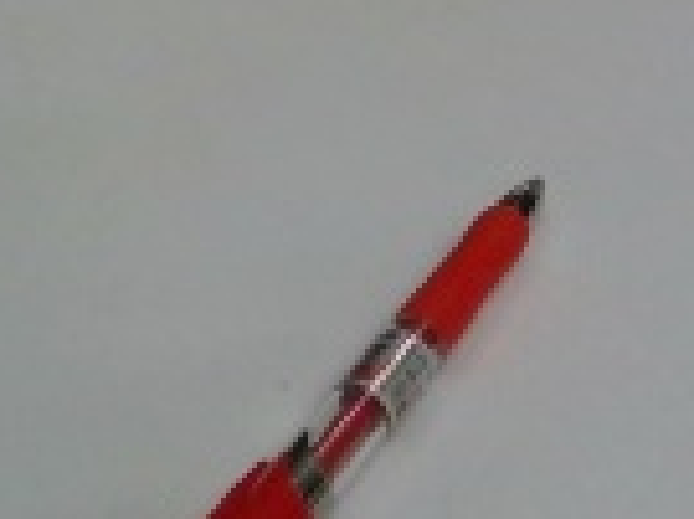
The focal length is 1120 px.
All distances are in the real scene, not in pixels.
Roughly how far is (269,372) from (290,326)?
0.01 metres

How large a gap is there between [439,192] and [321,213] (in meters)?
0.03

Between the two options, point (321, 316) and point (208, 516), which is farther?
point (321, 316)

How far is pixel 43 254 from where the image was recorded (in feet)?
0.75

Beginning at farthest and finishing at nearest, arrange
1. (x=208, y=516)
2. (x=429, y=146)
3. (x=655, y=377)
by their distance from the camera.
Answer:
(x=429, y=146) > (x=655, y=377) > (x=208, y=516)

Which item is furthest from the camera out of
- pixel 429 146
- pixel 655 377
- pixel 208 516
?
pixel 429 146

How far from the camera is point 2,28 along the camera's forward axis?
0.956 feet

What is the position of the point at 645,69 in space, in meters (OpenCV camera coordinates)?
(0.076, -0.049, 0.286)

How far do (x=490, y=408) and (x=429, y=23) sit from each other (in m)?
0.13

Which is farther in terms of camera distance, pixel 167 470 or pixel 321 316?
pixel 321 316

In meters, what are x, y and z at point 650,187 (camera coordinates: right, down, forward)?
(0.067, -0.016, 0.251)

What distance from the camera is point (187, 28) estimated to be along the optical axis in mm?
294

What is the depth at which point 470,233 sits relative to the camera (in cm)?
22.2

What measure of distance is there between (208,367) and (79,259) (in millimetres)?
40

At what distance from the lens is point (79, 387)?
20.3cm

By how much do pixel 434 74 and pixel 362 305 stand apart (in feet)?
0.28

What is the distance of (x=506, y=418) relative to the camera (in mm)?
202

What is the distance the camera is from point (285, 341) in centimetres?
21.3

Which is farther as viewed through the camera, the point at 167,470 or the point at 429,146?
the point at 429,146

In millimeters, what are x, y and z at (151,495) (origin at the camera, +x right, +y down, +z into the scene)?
(-32, 39, 187)

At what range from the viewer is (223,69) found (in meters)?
0.28

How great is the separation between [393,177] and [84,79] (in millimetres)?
84

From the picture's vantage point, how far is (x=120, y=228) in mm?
235
